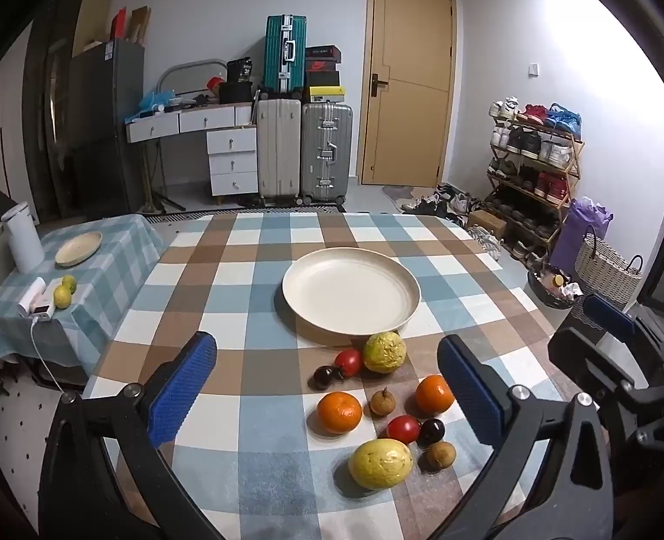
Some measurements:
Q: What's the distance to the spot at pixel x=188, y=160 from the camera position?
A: ~1.93 m
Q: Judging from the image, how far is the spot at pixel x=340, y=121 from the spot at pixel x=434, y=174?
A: ~1.40 m
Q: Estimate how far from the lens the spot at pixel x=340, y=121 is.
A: ~1.60 m
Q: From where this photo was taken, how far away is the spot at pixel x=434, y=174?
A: ~2.55 m
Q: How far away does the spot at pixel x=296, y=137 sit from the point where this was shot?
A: ~1.63 m
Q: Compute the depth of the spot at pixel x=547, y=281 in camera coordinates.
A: ~0.72 m
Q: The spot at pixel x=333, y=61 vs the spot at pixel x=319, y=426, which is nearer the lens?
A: the spot at pixel x=319, y=426
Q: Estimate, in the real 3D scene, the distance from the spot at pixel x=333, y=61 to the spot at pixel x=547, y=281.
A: ~1.90 m
